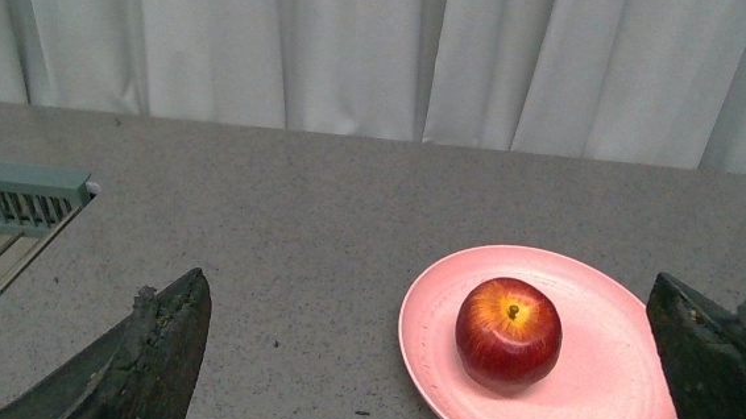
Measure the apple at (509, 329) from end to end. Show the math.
Real size ≈ 8.3 cm
Endpoints: (482, 385), (532, 286)
Size in the image = √((532 − 482)² + (385 − 286)²) = 111 px
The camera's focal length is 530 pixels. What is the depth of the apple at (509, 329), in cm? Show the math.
Distance = focal length × real size ÷ size in the image = 530 × 8.3 ÷ 111 = 39.6 cm
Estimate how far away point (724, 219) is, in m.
0.644
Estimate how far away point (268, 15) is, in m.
0.686
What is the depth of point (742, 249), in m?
0.596
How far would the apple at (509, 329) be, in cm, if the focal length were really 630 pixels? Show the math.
Distance = focal length × real size ÷ size in the image = 630 × 8.3 ÷ 111 = 47.1 cm
